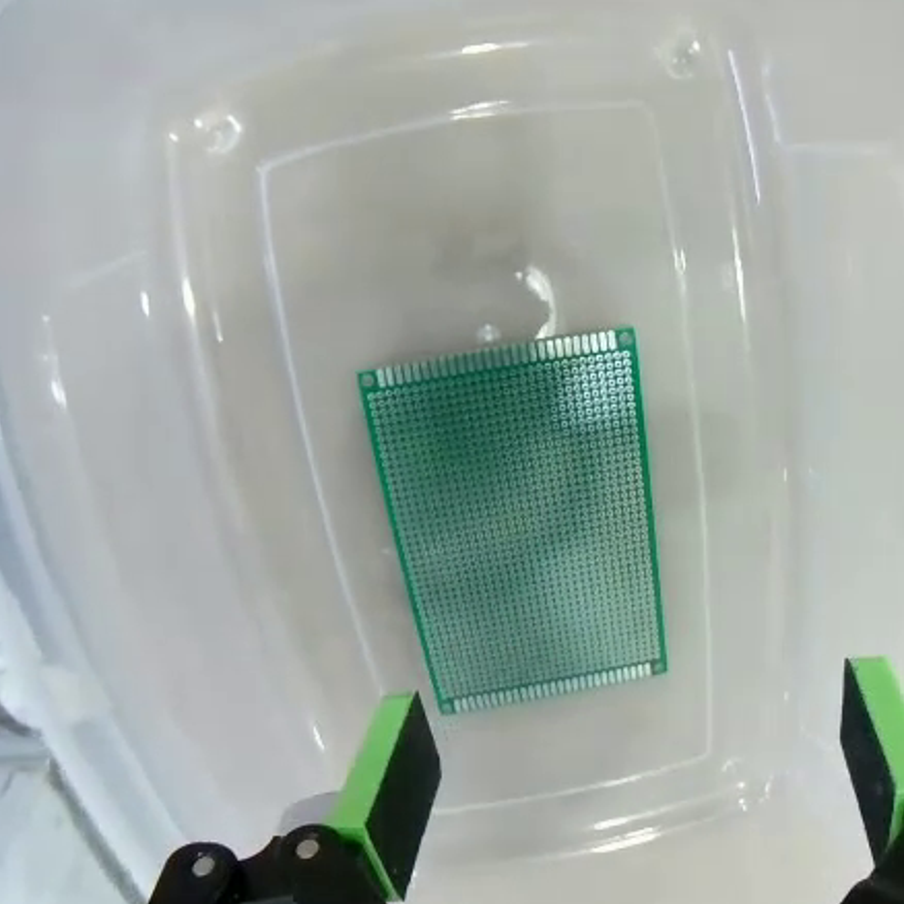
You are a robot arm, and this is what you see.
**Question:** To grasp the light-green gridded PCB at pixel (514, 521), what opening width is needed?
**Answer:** 81 mm.

